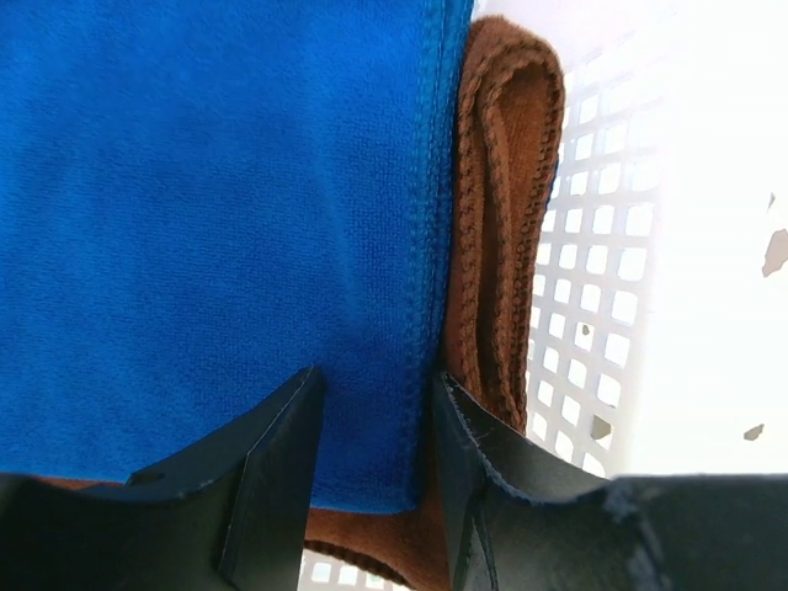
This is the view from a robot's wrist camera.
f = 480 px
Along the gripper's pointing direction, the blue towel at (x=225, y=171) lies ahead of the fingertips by 1.5 inches.
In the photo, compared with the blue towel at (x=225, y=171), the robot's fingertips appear lower.
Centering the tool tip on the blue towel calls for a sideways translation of 1.6 inches left.
